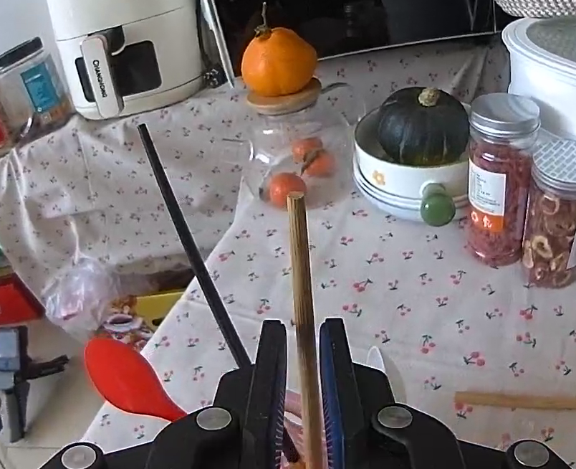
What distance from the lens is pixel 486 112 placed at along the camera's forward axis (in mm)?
304

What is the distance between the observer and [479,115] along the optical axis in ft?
0.995

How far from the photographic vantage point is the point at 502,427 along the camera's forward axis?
0.856ft

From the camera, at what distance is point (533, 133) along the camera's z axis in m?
0.292

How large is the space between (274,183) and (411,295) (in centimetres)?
20.7

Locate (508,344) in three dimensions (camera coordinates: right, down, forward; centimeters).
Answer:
(17.2, 8.8, 30.9)

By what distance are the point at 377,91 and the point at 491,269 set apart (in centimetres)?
33.8

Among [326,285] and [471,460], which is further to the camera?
[326,285]

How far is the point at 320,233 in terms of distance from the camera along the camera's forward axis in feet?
1.511

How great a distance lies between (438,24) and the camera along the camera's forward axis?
52.6cm

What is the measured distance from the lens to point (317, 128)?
0.477 m

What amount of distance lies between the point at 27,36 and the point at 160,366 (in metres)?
0.767

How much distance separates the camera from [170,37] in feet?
1.884

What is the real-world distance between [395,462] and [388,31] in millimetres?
566

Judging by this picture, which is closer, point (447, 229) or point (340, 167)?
point (447, 229)

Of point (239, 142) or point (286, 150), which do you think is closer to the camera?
point (286, 150)

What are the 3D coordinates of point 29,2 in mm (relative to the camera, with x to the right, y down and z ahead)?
(-532, -463, 693)
